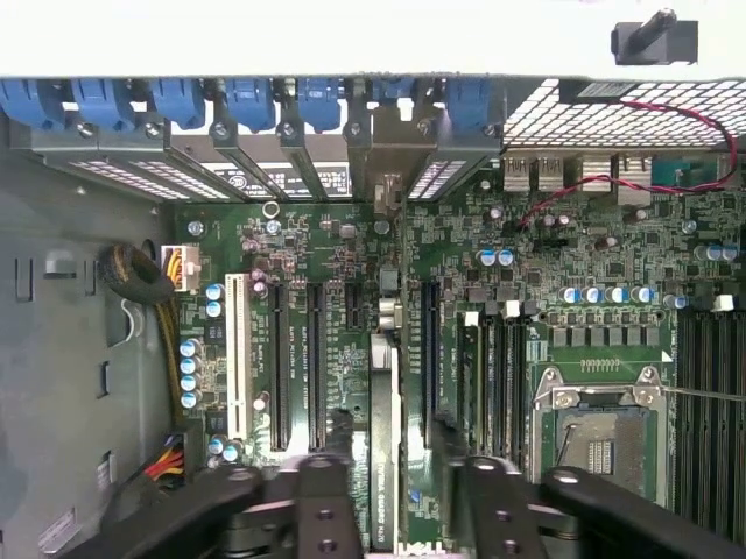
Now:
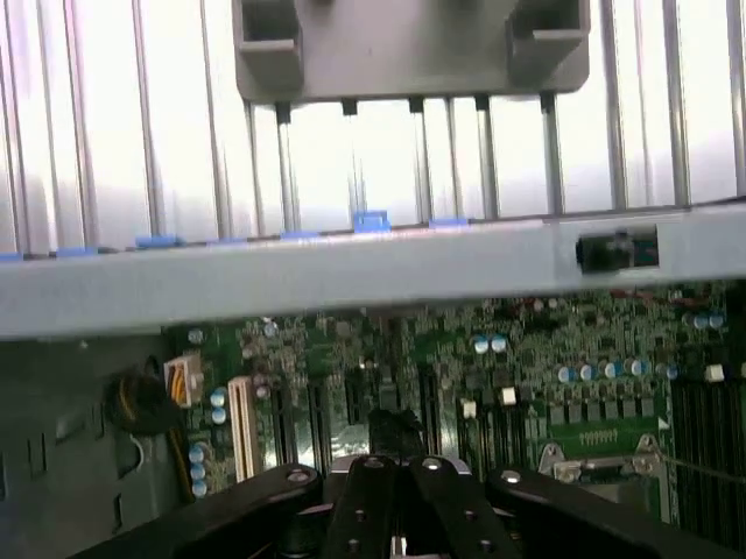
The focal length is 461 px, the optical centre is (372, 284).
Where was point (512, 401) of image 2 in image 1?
[515, 314]
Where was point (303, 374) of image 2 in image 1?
[303, 276]
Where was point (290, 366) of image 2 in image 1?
[290, 266]
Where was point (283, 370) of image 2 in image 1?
[283, 271]
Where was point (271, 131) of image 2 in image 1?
hidden
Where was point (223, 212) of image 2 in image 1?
hidden
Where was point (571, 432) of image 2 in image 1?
[573, 358]
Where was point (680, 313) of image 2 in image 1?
[692, 245]
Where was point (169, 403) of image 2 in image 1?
[164, 280]
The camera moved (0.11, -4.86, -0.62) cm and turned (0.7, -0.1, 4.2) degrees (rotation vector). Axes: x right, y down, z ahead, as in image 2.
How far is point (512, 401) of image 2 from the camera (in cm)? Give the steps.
Same point in image 1: (515, 314)
Lens distortion: small
With the camera's turn undone = (515, 314) rotated by (-0.7, 0.1, -4.2) degrees = (518, 309)
Disparity in y = 309 − 401 = -92 px
Pixels from centre = 309 − 284 = 25 px
Depth = (focal length × move down − pixels from centre × move ahead) ÷ disparity = (461 × (-4.86) − 25 × (-0.62)) ÷ (-92) = (-2240.46 − (-15.5)) ÷ (-92) = -2224.96 ÷ (-92) = 24.2 cm
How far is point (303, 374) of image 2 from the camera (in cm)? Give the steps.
Same point in image 1: (303, 276)
Lens distortion: small
With the camera's turn undone = (303, 276) rotated by (-0.7, 0.1, -4.2) degrees = (304, 287)
Disparity in y = 287 − 374 = -87 px
Pixels from centre = 287 − 284 = 3 px
Depth = (focal length × move down − pixels from centre × move ahead) ÷ disparity = (461 × (-4.86) − 3 × (-0.62)) ÷ (-87) = (-2240.46 − (-1.86)) ÷ (-87) = -2238.6 ÷ (-87) = 25.7 cm
